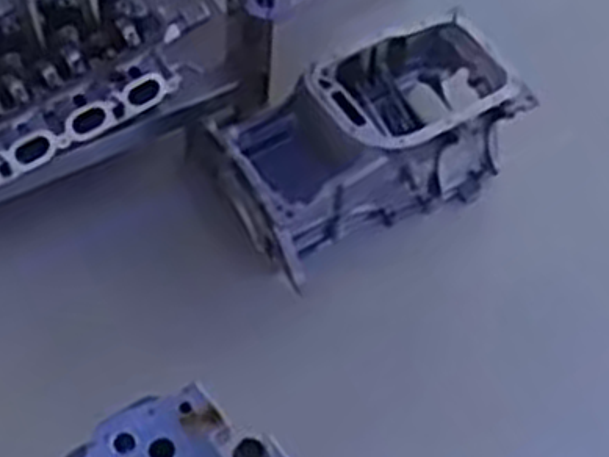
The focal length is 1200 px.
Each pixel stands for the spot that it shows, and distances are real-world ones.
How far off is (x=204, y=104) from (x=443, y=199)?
37.2cm

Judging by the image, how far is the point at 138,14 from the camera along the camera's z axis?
161.5cm

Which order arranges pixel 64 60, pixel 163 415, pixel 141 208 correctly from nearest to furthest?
pixel 163 415 < pixel 64 60 < pixel 141 208

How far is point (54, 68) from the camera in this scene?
1.541m

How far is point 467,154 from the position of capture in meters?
1.699

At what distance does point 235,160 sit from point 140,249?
40.4 cm

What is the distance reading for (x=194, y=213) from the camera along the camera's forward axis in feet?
6.265

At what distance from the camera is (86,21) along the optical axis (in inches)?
63.40

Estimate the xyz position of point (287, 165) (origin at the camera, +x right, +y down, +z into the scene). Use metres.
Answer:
(-0.024, -0.086, 1.637)

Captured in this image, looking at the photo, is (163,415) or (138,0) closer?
(163,415)

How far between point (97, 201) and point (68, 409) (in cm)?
35.2

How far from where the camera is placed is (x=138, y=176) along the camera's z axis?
6.212 ft

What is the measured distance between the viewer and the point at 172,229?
192.4 centimetres

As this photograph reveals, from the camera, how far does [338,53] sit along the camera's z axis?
66.52 inches

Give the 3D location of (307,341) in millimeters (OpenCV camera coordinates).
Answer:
(5, 185, 1959)

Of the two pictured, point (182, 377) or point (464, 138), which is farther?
point (182, 377)

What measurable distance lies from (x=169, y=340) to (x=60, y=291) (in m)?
0.195

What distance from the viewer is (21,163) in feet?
5.012

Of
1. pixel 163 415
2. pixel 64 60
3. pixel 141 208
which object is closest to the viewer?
pixel 163 415

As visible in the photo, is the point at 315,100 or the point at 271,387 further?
the point at 271,387

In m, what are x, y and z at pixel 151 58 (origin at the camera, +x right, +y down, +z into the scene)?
(-0.206, -0.228, 1.603)

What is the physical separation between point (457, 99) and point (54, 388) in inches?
31.71

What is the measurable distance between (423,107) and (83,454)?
1160 mm
